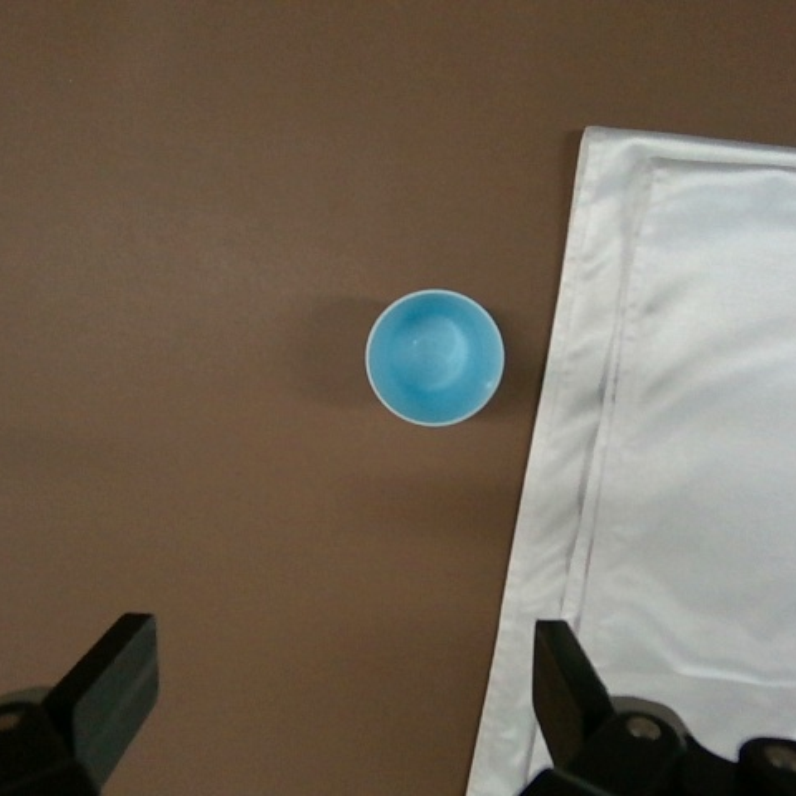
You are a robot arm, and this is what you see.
Considering only the image's vertical axis, the way the blue cup at [435, 344] lies from the cloth at [715, 518] is up.
The horizontal direction the blue cup at [435, 344] must move in the image to reach the cloth at [715, 518] is right.
